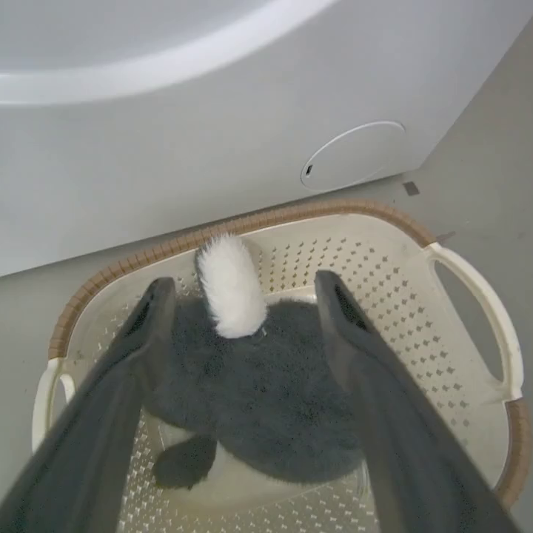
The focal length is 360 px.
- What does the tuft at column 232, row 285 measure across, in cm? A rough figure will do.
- 5 centimetres
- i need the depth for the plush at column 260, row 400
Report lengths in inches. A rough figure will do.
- 11 inches
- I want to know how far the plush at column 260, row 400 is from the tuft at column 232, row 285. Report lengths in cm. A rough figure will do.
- 9 centimetres
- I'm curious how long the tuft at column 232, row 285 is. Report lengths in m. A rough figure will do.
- 0.08 metres
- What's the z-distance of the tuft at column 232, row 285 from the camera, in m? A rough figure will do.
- 0.28 metres
